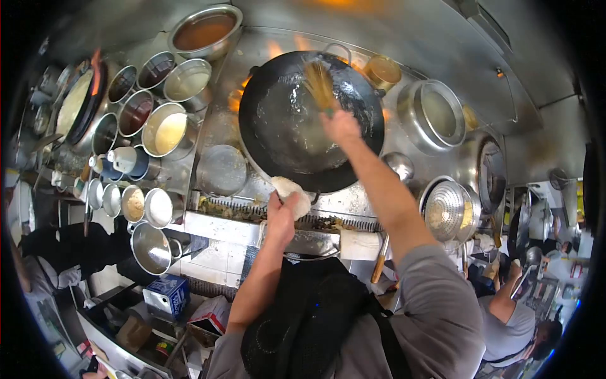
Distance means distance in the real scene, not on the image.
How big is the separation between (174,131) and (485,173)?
4.783 feet

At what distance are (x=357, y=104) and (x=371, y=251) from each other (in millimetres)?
511

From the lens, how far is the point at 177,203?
559 millimetres

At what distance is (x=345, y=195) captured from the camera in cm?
73.0

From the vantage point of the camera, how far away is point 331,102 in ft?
1.73

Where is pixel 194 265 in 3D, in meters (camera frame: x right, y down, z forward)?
(-0.827, 0.593, 1.234)

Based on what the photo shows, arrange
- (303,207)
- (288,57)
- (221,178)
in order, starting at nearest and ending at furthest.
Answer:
1. (303,207)
2. (288,57)
3. (221,178)

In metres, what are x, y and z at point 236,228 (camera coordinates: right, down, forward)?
(-0.211, 0.128, 0.592)

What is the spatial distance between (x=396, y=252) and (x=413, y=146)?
2.281 feet

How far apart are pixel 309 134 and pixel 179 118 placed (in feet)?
1.60

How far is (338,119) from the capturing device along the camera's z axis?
1.527 feet

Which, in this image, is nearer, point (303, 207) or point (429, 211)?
point (303, 207)

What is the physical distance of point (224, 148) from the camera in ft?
2.13

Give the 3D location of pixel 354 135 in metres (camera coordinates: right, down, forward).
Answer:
(0.122, -0.125, 0.437)

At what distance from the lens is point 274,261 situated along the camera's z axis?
0.39 metres

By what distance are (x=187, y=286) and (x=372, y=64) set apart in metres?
1.88

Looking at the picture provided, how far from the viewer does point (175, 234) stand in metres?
0.84

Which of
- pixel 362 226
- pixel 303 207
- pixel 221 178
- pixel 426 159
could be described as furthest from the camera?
pixel 426 159

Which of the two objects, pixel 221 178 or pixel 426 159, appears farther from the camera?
pixel 426 159

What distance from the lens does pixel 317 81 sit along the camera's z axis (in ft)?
1.78

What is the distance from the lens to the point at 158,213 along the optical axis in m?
0.49

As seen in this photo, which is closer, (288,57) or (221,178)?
(288,57)

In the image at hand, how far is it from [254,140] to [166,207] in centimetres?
33.5
